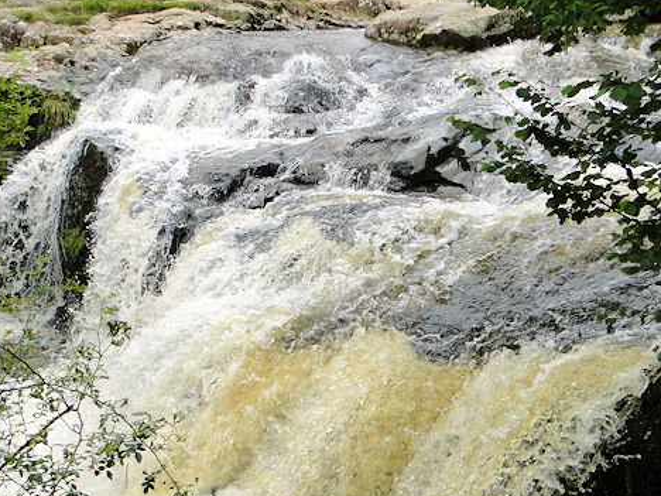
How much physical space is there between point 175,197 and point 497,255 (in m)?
3.86

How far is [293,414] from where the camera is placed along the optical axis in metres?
4.43

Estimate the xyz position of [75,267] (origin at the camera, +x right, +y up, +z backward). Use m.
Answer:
(-3.15, -0.24, -8.15)

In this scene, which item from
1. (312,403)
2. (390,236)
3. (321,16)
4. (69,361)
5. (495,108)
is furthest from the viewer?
(321,16)

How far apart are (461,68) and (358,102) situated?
62.1 inches

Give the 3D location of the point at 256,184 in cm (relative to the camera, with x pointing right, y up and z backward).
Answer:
(-84, 71, -759)

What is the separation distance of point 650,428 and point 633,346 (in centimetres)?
56

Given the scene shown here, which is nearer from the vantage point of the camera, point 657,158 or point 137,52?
point 657,158

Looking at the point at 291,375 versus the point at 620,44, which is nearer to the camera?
the point at 291,375

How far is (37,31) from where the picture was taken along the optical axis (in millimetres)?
13540

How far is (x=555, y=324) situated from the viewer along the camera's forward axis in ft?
14.3

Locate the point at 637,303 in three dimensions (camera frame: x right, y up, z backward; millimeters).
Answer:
(1884, -344, -4270)

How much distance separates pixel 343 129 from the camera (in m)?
8.93

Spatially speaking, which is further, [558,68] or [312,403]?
[558,68]

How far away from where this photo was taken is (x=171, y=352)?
5366mm

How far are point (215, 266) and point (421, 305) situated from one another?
2.28m

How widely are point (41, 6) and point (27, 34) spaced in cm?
185

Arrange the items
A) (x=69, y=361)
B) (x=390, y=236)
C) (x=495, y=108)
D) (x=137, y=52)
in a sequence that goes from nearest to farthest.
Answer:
(x=390, y=236) < (x=69, y=361) < (x=495, y=108) < (x=137, y=52)

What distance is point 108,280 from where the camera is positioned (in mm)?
7418

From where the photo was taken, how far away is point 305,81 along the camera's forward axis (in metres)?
10.7

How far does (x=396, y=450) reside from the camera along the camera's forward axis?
13.0 ft

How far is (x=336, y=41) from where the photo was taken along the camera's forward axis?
42.9 feet

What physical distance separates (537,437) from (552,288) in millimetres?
1410
